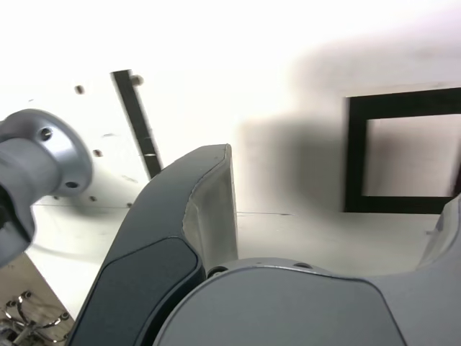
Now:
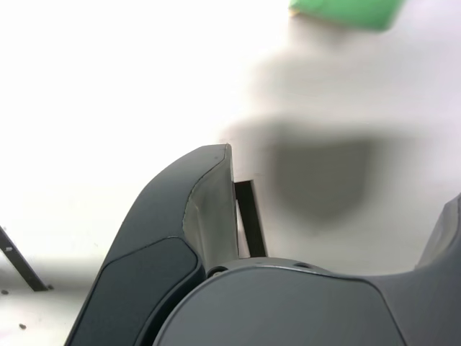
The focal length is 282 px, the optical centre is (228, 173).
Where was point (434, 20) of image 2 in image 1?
out of view
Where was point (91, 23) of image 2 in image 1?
out of view
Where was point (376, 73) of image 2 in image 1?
out of view
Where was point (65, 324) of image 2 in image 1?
hidden
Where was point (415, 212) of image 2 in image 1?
out of view
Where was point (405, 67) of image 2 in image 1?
out of view
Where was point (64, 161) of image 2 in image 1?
[252, 41]
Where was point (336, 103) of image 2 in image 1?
out of view
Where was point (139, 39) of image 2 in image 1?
out of view
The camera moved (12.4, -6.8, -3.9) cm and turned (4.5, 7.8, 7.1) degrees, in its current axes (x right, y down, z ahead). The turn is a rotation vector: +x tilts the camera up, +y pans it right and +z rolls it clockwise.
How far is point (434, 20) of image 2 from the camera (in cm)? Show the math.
Same point in image 1: out of view, so can't triangulate
Estimated depth ~ 17.7 cm
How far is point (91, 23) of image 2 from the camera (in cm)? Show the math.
Same point in image 1: out of view, so can't triangulate
Estimated depth ~ 19.3 cm
